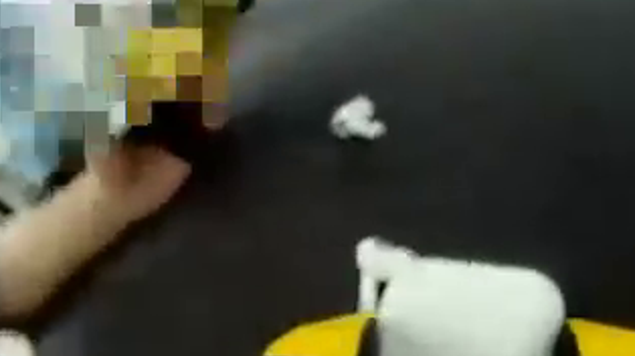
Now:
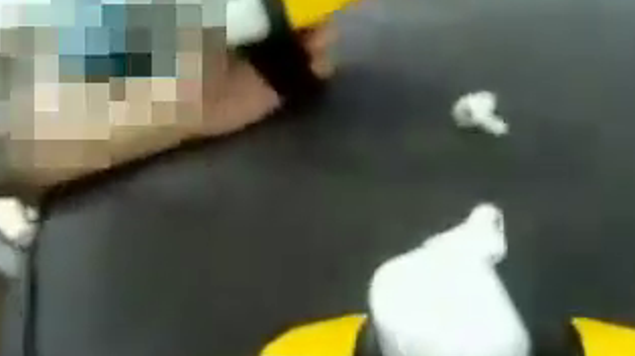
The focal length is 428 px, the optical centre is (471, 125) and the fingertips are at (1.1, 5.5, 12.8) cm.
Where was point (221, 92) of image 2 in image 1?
[132, 177]
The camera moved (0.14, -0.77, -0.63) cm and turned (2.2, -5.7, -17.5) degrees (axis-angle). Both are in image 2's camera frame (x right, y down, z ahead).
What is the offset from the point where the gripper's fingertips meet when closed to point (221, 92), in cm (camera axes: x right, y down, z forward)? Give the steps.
Match in image 1: (132, 177)
Lens distortion: too large to triangulate
Depth ≈ 24.6 cm
Right of the camera ≈ -16.4 cm
Down from the camera ≈ -2.2 cm
Offset = (right, down, depth) - fingertips = (-16.4, -2.2, 24.6) - (1.1, 5.5, 12.8) = (-17.5, -7.7, 11.8) cm
Between the fingers? no
